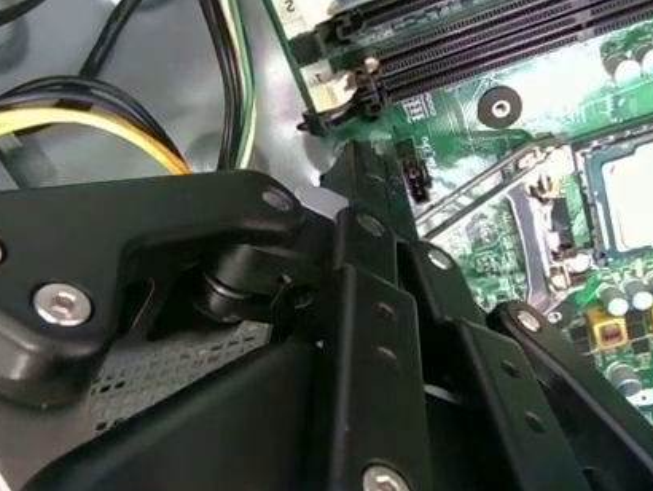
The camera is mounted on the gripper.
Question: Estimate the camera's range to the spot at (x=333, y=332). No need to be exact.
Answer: about 3 inches

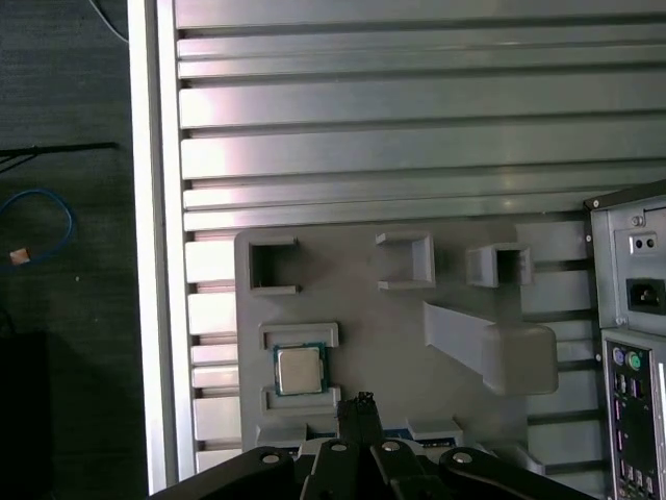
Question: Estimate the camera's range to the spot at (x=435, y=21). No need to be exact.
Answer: about 13 inches

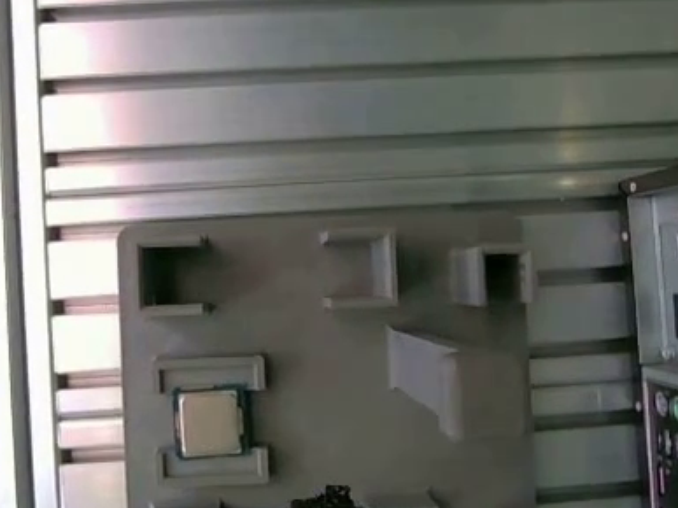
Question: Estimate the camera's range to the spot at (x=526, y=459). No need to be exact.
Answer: about 15 inches

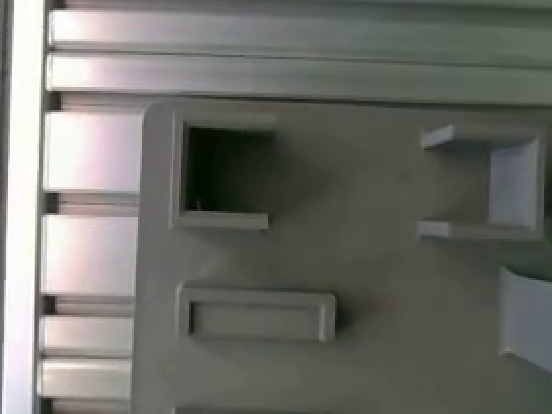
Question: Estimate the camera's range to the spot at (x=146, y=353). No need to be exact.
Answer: about 12 inches

